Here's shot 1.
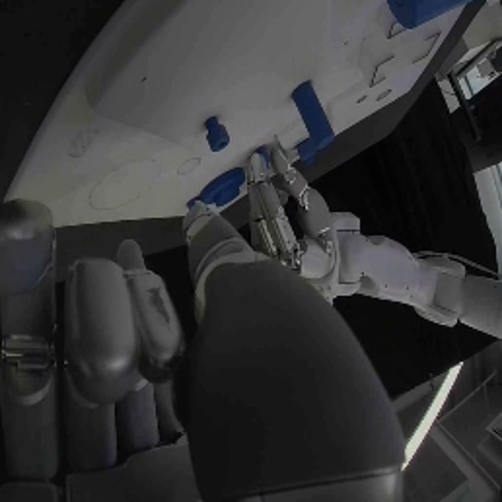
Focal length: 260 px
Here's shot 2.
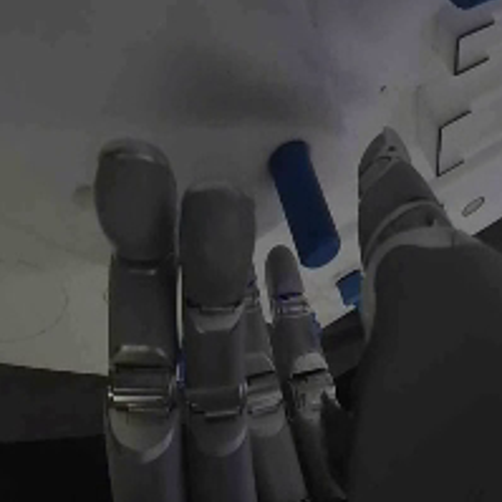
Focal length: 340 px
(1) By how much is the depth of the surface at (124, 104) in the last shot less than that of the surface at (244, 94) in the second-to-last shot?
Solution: 0.051 m.
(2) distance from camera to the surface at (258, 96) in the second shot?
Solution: 0.105 m.
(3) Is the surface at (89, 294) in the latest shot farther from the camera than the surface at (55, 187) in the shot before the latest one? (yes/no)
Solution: Yes.
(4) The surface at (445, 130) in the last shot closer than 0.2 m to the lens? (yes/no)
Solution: Yes.
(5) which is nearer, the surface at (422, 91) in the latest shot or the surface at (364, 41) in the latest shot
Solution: The surface at (364, 41) in the latest shot.
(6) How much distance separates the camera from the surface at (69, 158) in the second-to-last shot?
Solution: 0.112 m.
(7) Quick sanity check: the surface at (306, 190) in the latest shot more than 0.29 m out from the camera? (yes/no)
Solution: No.
